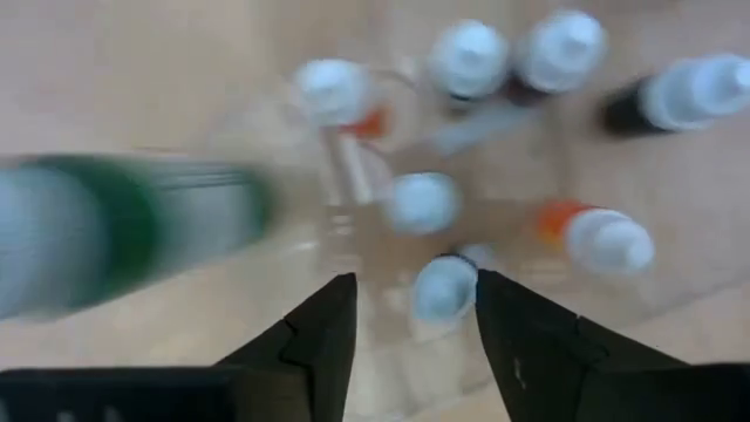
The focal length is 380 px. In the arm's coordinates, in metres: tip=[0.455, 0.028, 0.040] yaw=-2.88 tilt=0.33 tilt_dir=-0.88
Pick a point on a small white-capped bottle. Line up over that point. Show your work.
Small white-capped bottle: pixel (444, 287)
Spot straight below the gripper: (418, 259)
Offset right in the picture ≈ 0.009 m
Offset up in the picture ≈ -0.005 m
Picture right, in the arm's axes = (cos(yaw), sin(yaw)) = (cos(-2.88), sin(-2.88)) = (-0.966, -0.259)
Picture up, in the arm's axes = (-sin(yaw), cos(yaw)) = (0.259, -0.966)
Move = offset right · picture right + offset up · picture up = 0.009 · (-0.966, -0.259) + (-0.005) · (0.259, -0.966) = (-0.010, 0.002) m
New position = tip + move = (0.455, 0.028) + (-0.010, 0.002) = (0.445, 0.030) m
Distance to move = √((-0.010)² + 0.002²) = 0.010 m
Lined up before the move (within 0.02 m)? 0.010 < 0.02, so yes
